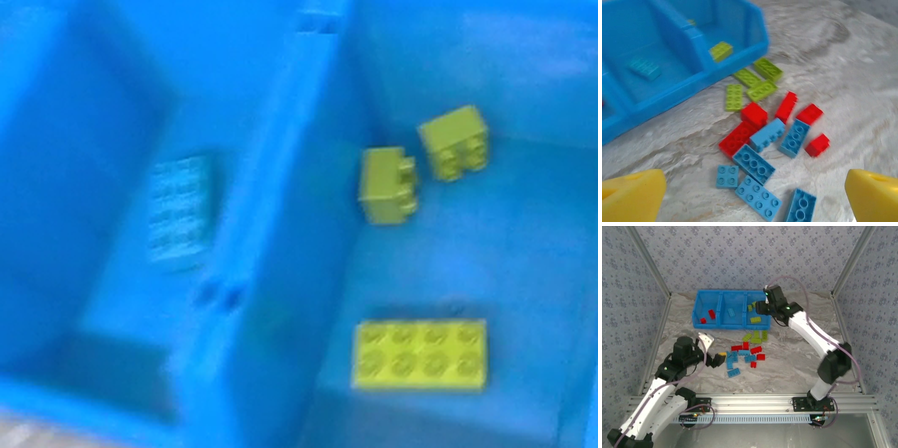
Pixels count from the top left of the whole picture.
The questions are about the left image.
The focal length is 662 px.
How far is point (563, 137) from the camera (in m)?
0.371
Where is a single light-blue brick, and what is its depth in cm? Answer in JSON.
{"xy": [179, 208], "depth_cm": 38.7}
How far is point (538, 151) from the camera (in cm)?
37.9
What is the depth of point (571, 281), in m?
0.347
